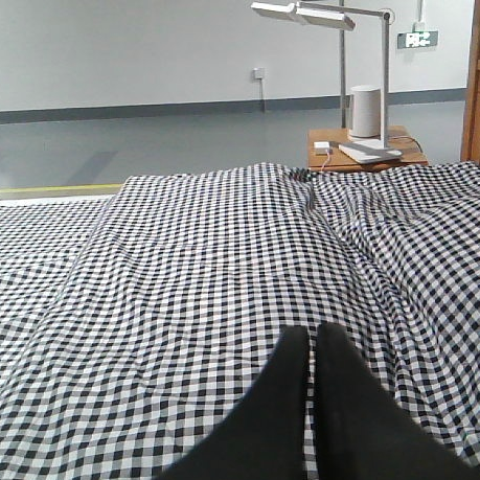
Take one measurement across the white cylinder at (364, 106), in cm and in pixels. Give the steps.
Real span ≈ 19.2 cm
Endpoints: (364, 85), (364, 137)
Span in the image = 137 - 85 = 52 px
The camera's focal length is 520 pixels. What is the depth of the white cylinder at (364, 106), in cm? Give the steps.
Depth = focal length × real span / span in the image = 520 × 19.2 / 52 = 192.0 cm
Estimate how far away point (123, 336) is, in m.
0.779
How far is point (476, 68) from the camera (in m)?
1.473
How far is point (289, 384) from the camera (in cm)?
8.8
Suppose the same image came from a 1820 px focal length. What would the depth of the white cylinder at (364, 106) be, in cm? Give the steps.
Depth = focal length × real span / span in the image = 1820 × 19.2 / 52 = 672.0 cm
